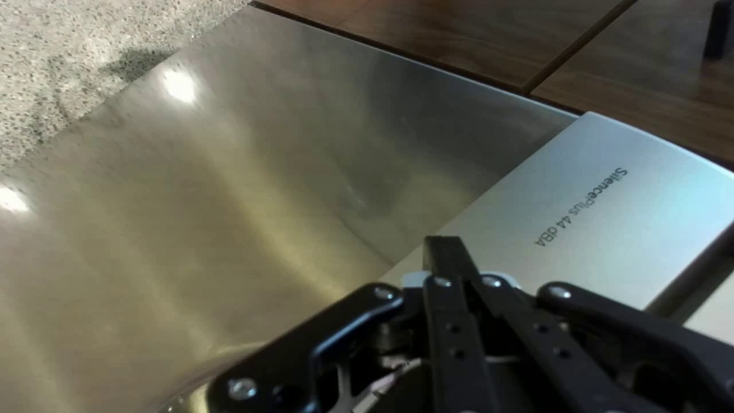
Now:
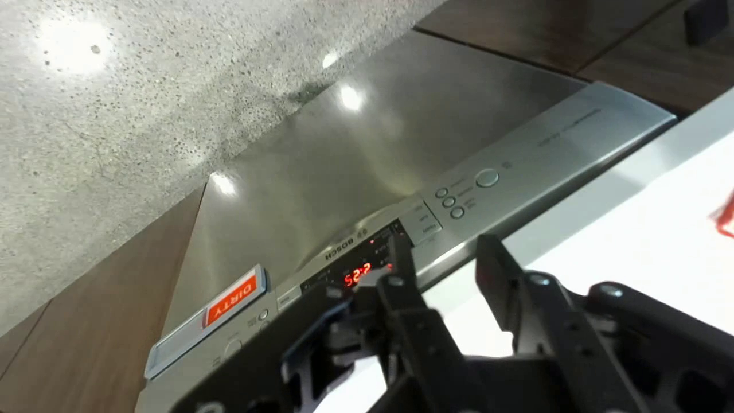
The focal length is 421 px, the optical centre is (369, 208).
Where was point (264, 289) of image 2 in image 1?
out of view
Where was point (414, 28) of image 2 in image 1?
[252, 4]
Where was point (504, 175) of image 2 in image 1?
hidden
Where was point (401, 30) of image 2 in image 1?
[234, 5]
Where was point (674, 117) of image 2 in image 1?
out of view
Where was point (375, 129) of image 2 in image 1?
[206, 163]
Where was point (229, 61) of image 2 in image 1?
out of view
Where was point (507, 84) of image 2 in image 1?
[419, 101]
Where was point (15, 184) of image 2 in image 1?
out of view
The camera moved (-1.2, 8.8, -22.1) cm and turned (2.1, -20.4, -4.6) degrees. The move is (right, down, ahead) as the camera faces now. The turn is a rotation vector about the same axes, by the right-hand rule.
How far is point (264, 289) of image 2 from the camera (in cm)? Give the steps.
Match in image 1: out of view, so can't triangulate
Depth ~ 47.1 cm
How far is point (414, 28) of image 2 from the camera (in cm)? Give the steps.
Match in image 1: (252, 4)
Lens distortion: small
Without the rotation = (252, 4) rotated by (-2.1, 20.4, 4.6) degrees = (421, 25)
Parallax in x = 421 - 414 = 7 px, too small to triangulate
Depth ~ 94.4 cm
